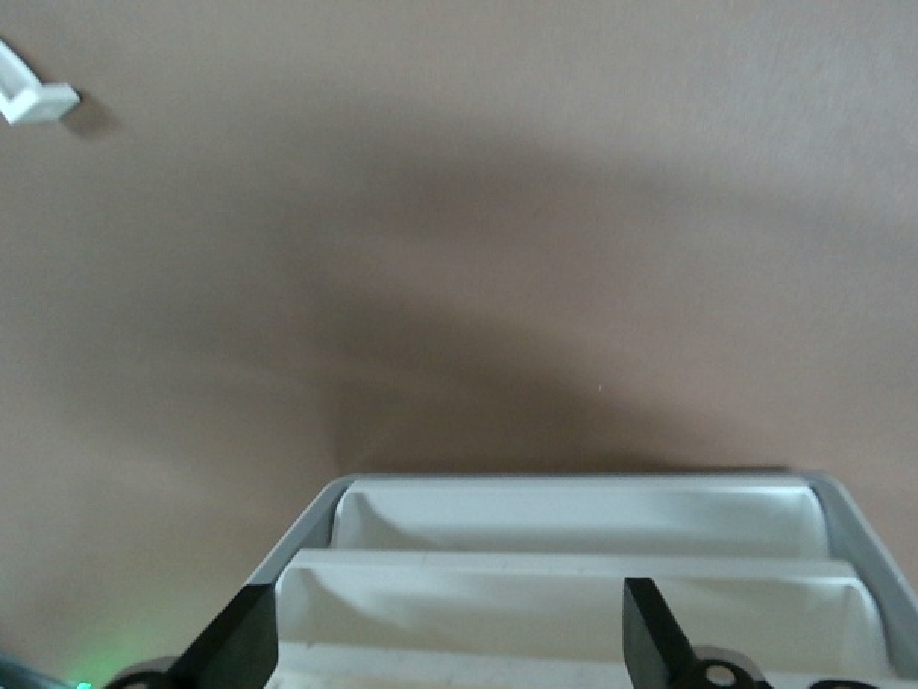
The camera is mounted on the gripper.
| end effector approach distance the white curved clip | 13.3 cm |
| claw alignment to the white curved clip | 21.2 cm left and 18.0 cm up |
